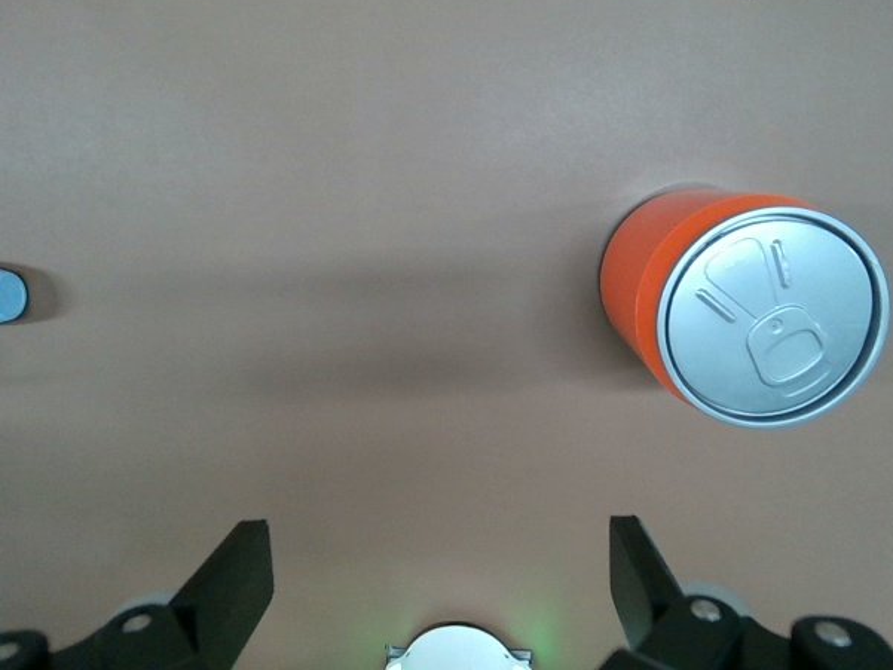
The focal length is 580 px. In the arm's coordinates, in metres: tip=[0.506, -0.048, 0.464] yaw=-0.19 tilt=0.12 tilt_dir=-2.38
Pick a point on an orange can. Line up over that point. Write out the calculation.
Orange can: pixel (748, 297)
Spot straight below the gripper: (495, 278)
Offset right in the picture ≈ 0.190 m
Offset up in the picture ≈ 0.015 m (as if seen from straight overhead; perspective puts the point's pixel below the landing spot)
Picture right, in the arm's axes = (cos(yaw), sin(yaw)) = (cos(-0.19), sin(-0.19)) = (0.982, -0.189)
Picture up, in the arm's axes = (-sin(yaw), cos(yaw)) = (0.189, 0.982)
Move = offset right × picture right + offset up × picture up = 0.190 × (0.982, -0.189) + 0.015 × (0.189, 0.982) = (0.189, -0.021) m
Target = tip + move = (0.506, -0.048) + (0.189, -0.021) = (0.695, -0.069) m
Length of the move = √(0.189² + (-0.021)²) = 0.190 m
Already lined up (within 0.02 m)? 0.190 ≥ 0.02, so no
